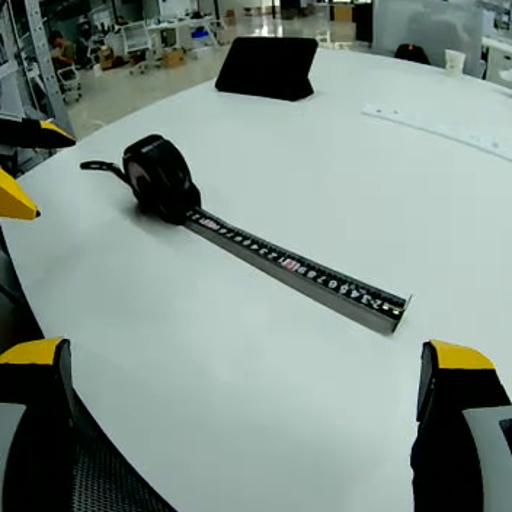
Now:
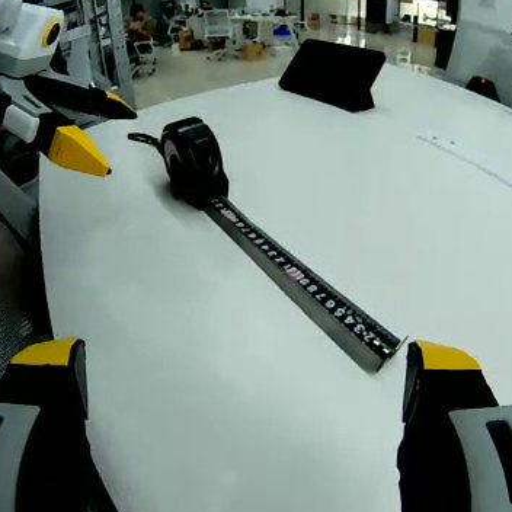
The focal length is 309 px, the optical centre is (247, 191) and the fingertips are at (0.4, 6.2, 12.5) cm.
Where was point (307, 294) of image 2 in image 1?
[309, 280]
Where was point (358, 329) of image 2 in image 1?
[365, 300]
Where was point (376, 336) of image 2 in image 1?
[384, 301]
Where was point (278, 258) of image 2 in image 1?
[270, 254]
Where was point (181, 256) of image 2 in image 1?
[166, 274]
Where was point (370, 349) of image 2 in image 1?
[381, 315]
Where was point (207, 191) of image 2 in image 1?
[181, 205]
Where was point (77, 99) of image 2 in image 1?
[14, 134]
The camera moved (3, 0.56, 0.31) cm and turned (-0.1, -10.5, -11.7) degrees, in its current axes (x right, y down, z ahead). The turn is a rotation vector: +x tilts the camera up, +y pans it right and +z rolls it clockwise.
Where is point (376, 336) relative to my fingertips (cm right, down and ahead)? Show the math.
Match in image 1: (384, 301)
Lens distortion: too large to triangulate
Depth ~ 18.5 cm
Right of the camera ~ 9.0 cm
Down from the camera ~ 10.1 cm
From the fingertips = (right, down, depth) - fingertips = (9.0, 10.1, 18.5) - (0.4, 6.2, 12.5) = (8.6, 3.9, 6.0) cm
Is that point where the fingertips would close? no
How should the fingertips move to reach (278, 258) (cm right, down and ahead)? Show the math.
Match in image 1: (270, 254)
Lens distortion: small
With the camera's turn undone = (270, 254) rotated by (0.1, 10.5, 11.7) degrees = (314, 264)
Shift in x = 314 - 278 = 36 px
Pixels from centre = 314 - 247 = 67 px
Depth = (focal length * move right - pixels from centre * move ahead) / shift = (309 * 3 - 67 * 0.31) / 36 = (927 - 20.77) / 36 = 906.23 / 36 = 25.2 cm
Right of the camera = (x - centre x) * depth / focal length = (278 - 247) * 25.2 / 309 = 2.5 cm
Down from the camera = (y - centre y) * depth / focal length = (258 - 191) * 25.2 / 309 = 5.5 cm
From the fingertips = (right, down, depth) - fingertips = (2.5, 5.5, 25.2) - (0.4, 6.2, 12.5) = (2.1, -0.7, 12.7) cm
Is that point where the fingertips would close? no
